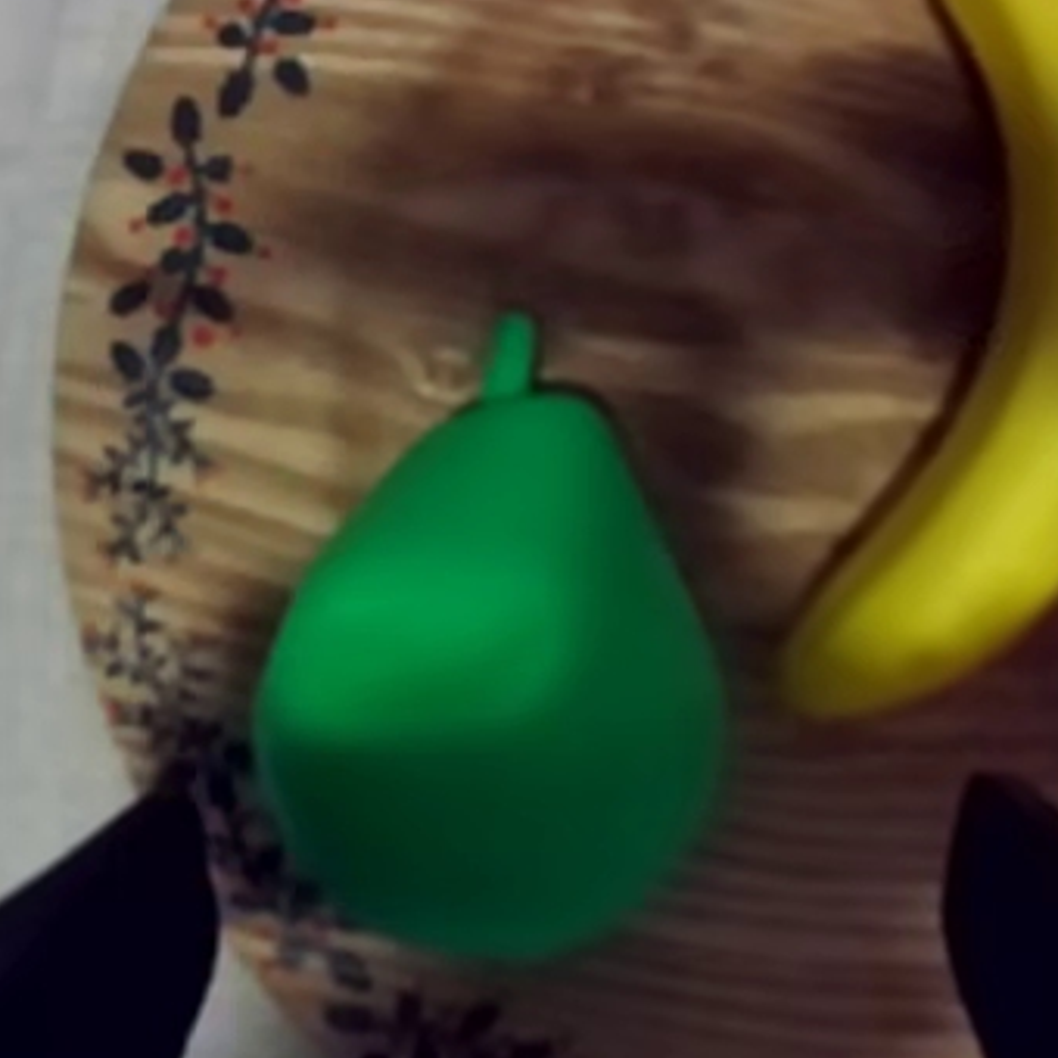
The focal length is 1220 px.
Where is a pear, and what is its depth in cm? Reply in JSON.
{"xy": [490, 704], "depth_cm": 13.8}
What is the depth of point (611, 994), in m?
0.192
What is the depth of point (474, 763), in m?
0.139
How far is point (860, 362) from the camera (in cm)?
19.1
